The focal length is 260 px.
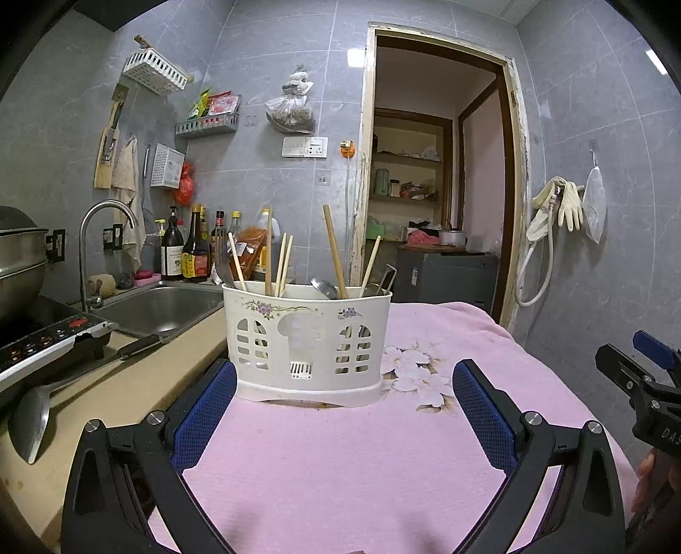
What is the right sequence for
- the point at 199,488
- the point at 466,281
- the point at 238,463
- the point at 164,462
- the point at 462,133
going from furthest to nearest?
the point at 462,133 > the point at 466,281 > the point at 238,463 > the point at 199,488 > the point at 164,462

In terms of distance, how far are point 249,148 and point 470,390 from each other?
42.20 inches

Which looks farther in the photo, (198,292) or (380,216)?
(380,216)

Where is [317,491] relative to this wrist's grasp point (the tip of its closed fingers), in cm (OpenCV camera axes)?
(-1.8, 12.2, 2.4)

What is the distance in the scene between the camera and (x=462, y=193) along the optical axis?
1.908 meters

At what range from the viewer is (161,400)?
0.738 feet

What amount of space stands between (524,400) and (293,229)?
88.6 cm

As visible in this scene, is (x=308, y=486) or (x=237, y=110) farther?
(x=237, y=110)

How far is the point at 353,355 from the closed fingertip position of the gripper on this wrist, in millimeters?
143

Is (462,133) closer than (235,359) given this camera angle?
No

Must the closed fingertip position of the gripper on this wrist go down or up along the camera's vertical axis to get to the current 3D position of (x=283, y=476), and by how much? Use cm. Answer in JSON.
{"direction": "down", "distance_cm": 11.8}

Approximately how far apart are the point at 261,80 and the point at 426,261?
1.193 meters

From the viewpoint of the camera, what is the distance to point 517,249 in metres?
0.951

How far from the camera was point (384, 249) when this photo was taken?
2.254 metres

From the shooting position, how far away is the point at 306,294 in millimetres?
317

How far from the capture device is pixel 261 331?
0.254 metres

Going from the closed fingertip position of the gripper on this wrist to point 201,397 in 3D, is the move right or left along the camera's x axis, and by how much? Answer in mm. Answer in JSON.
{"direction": "left", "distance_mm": 49}

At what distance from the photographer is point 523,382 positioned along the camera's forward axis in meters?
0.308

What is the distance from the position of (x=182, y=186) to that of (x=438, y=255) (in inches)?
49.18

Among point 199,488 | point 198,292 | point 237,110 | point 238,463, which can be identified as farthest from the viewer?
point 237,110

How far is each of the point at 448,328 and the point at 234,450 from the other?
483mm

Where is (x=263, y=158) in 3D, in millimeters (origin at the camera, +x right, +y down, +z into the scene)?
(-303, -496, 890)

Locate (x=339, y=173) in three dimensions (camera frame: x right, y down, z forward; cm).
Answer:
(-1.1, -42.2, 90.4)

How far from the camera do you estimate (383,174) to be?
2119mm

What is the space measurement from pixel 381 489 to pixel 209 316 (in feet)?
1.558

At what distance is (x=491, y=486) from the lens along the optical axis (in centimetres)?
14.6

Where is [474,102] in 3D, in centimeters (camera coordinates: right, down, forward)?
(102.2, -142.3, 144.8)
